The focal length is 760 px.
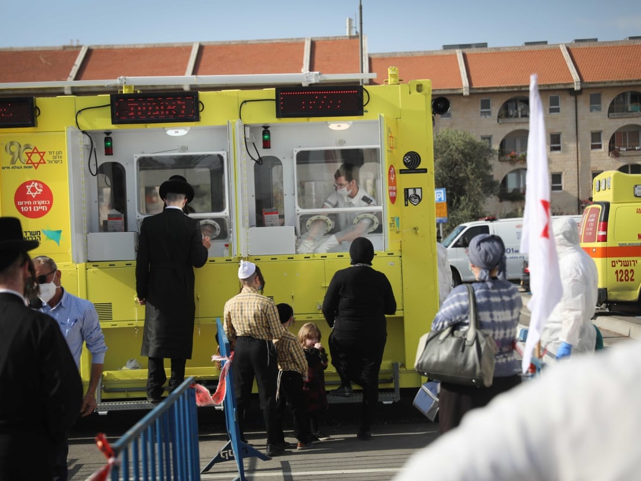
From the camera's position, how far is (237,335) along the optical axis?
275 inches

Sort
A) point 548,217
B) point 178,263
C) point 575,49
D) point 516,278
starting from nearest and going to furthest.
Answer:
1. point 548,217
2. point 178,263
3. point 516,278
4. point 575,49

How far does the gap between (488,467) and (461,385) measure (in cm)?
341

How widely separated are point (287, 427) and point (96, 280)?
2.54 m

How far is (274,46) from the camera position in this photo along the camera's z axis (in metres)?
53.1

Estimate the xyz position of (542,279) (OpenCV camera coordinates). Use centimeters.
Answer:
(115, 20, 394)

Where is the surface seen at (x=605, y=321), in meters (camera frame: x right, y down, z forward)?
(5.70, 1.61, 15.25)

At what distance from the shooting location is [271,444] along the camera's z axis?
7.10 m

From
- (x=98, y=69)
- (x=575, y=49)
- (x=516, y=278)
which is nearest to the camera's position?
(x=516, y=278)

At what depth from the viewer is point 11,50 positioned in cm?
5165

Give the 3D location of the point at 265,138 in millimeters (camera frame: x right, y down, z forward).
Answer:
(-575, -1067, 7958)

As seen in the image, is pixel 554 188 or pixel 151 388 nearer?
pixel 151 388

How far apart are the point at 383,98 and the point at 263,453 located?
12.3ft

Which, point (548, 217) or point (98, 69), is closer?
point (548, 217)

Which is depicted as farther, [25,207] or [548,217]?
[25,207]

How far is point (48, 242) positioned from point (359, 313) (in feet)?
10.9

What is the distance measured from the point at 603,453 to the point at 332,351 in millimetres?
6520

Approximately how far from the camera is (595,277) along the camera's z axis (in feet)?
19.5

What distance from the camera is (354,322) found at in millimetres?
7380

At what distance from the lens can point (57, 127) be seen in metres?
7.81

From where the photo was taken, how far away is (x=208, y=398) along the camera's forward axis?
5873mm

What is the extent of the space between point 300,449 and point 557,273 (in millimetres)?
3991

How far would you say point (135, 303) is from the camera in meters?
7.71
